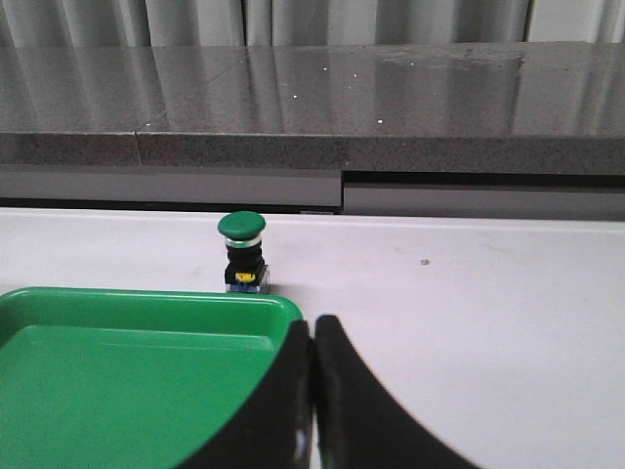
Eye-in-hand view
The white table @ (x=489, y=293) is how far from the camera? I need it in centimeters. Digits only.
41.8
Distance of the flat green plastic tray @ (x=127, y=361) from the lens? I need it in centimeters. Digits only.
35.8
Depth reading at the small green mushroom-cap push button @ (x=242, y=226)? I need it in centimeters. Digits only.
38.0
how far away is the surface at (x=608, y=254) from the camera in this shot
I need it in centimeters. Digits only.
46.7
